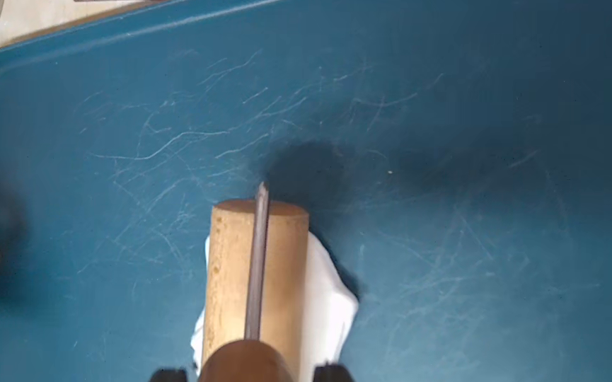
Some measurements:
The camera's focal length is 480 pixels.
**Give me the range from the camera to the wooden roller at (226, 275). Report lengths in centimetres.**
The wooden roller at (226, 275) is at a depth of 16.4 centimetres.

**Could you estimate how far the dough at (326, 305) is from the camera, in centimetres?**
Seen from the camera, the dough at (326, 305) lies at a depth of 20.3 centimetres.

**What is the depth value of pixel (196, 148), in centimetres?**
Pixel (196, 148) is at a depth of 23.1 centimetres.

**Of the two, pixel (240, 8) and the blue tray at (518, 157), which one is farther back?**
Of the pair pixel (240, 8) and the blue tray at (518, 157), the one farther out is pixel (240, 8).

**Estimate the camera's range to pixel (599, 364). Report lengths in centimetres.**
Pixel (599, 364) sits 18.6 centimetres from the camera.

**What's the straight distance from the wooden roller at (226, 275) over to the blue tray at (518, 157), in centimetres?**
Straight-line distance, the wooden roller at (226, 275) to the blue tray at (518, 157): 11.5 centimetres.

